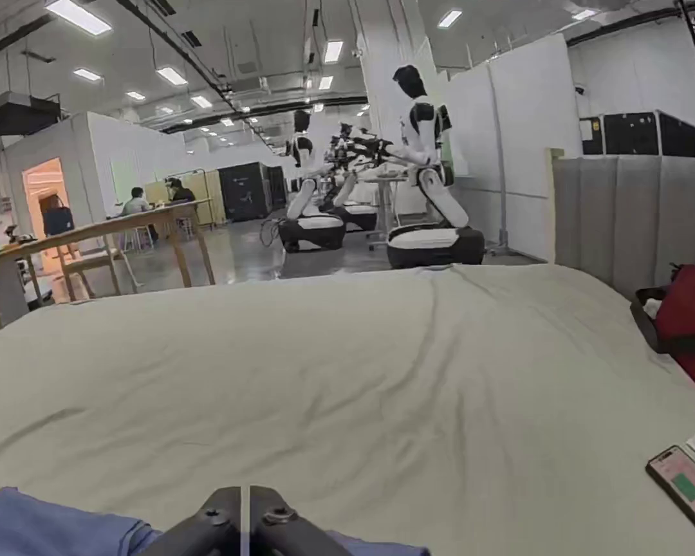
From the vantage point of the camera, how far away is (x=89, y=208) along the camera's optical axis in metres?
5.790

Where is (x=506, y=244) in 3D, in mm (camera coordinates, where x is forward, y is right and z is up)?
(3313, 1501, 342)

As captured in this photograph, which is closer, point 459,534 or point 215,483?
point 459,534

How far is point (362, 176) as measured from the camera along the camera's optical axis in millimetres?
4681

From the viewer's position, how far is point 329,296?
925mm

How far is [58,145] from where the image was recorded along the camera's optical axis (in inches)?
211.69

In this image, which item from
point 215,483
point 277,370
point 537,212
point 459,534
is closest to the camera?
point 459,534

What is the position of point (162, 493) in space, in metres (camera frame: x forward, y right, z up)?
(0.292, -0.180, -0.219)

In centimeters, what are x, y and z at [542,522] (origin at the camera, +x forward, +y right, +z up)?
(26.4, 19.9, -20.7)

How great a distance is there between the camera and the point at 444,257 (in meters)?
2.506

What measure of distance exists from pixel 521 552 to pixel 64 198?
26.830ft

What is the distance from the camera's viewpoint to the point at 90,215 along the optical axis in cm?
582.7

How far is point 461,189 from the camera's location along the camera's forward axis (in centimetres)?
392.0

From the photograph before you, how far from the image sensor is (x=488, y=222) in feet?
11.647

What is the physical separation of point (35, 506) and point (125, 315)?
2.485 ft

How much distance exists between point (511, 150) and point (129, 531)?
3.494 meters

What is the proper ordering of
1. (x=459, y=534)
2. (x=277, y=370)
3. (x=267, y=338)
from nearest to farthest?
(x=459, y=534) → (x=277, y=370) → (x=267, y=338)

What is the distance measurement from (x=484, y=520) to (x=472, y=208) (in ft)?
12.516

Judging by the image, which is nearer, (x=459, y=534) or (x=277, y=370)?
(x=459, y=534)

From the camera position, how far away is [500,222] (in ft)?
11.027

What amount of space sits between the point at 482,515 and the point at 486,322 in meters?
0.473

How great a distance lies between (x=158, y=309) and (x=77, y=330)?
24.6cm

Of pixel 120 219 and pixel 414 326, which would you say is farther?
pixel 120 219
